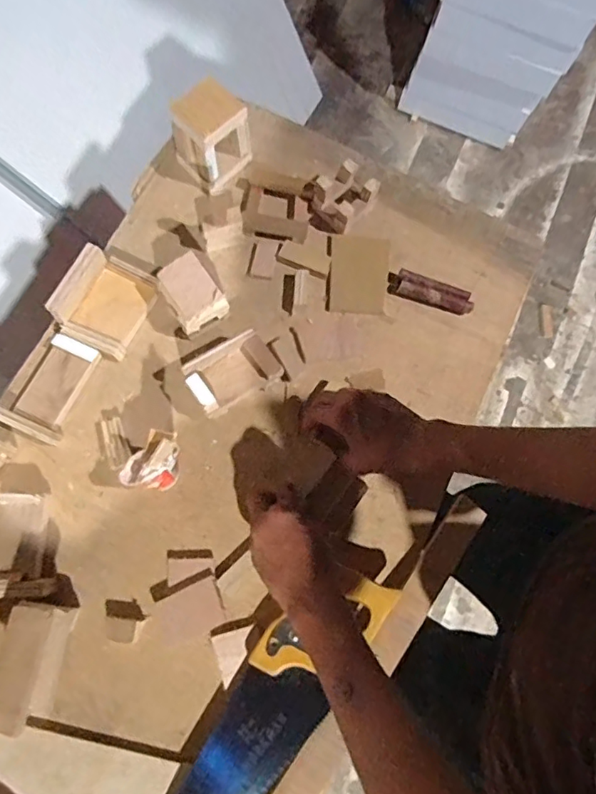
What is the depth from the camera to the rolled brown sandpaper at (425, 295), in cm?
69.6
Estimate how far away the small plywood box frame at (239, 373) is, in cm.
63.1
